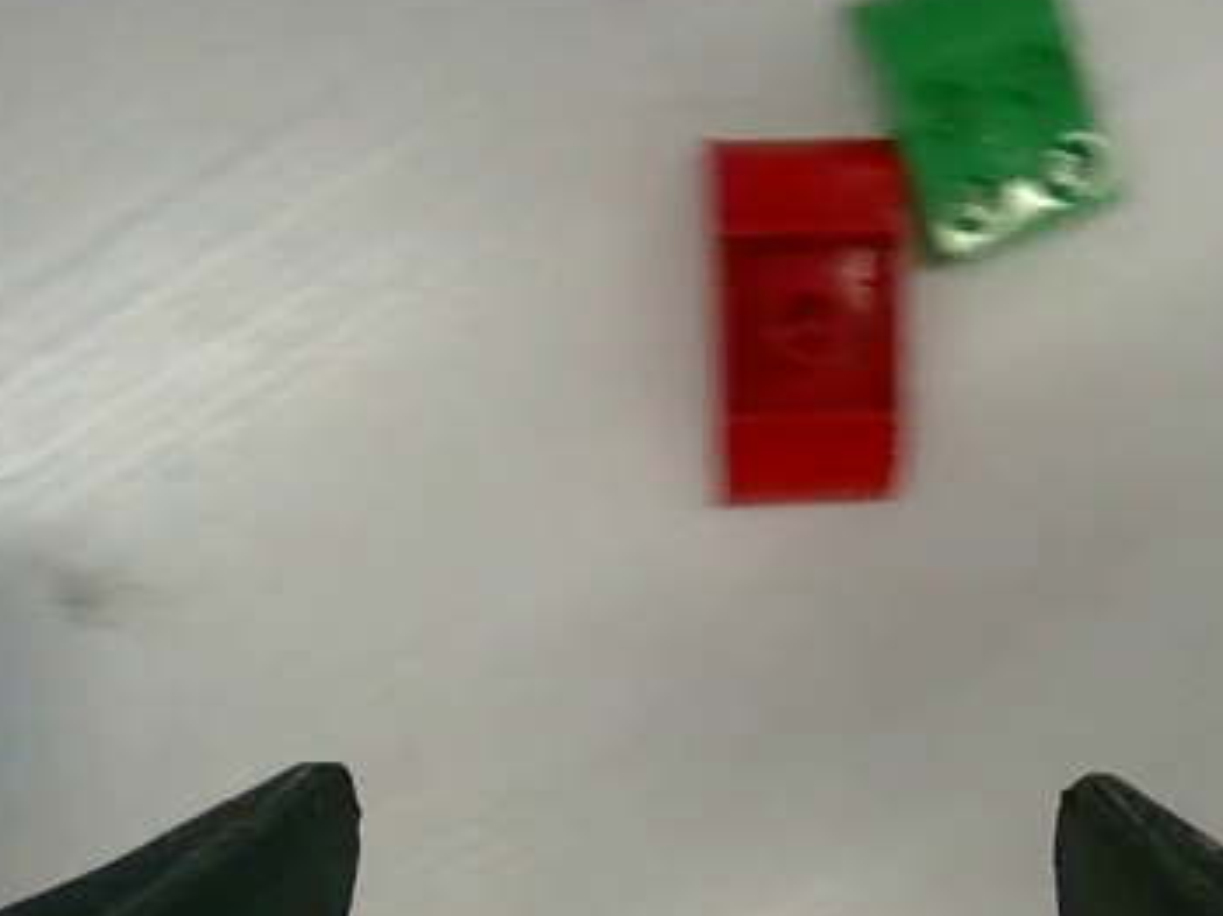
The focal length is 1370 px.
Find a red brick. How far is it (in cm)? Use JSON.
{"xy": [805, 319], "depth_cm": 22.3}
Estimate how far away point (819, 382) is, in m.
0.225
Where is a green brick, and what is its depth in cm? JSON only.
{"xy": [980, 99], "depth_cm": 22.1}
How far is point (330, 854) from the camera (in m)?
0.143
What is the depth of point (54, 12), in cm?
22.5
